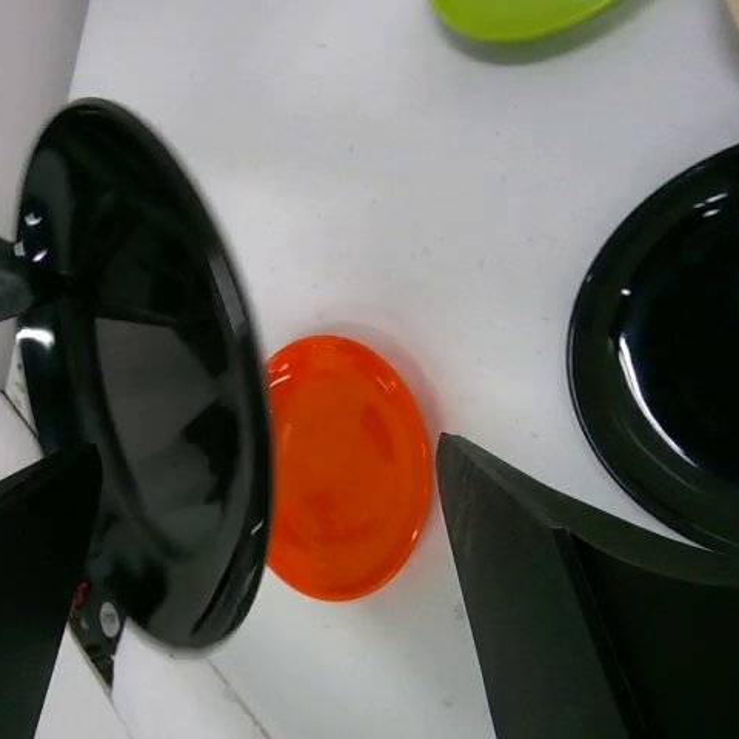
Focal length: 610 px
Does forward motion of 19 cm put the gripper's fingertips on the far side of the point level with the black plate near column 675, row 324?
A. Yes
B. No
A. Yes
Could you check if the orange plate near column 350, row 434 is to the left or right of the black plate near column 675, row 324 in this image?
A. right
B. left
B. left
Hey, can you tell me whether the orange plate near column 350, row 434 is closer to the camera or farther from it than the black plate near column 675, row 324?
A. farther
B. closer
A. farther
